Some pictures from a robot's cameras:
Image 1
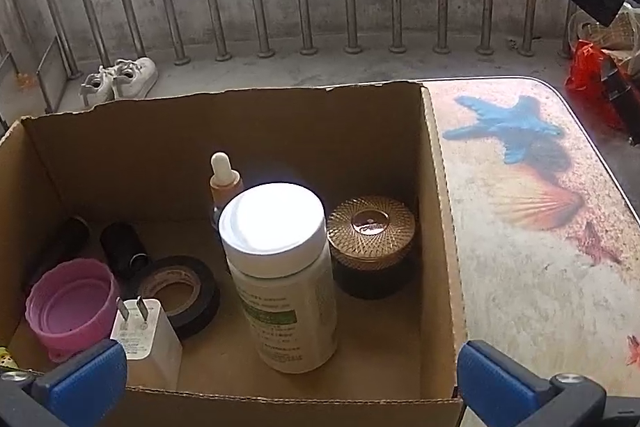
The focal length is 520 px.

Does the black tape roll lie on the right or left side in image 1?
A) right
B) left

B

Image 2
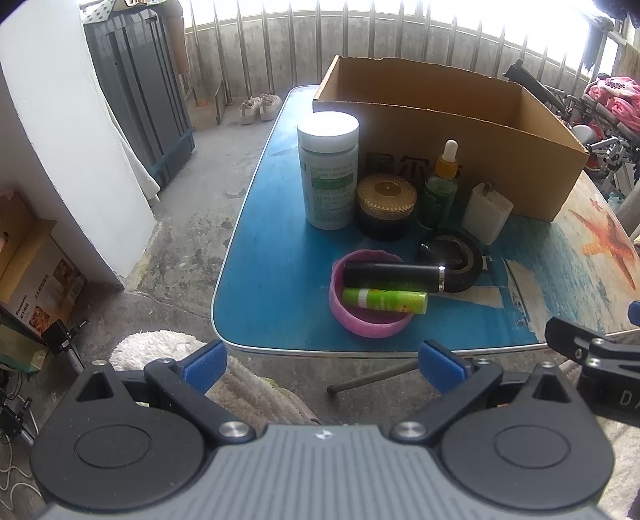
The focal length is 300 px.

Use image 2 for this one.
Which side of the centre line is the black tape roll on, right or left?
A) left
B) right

B

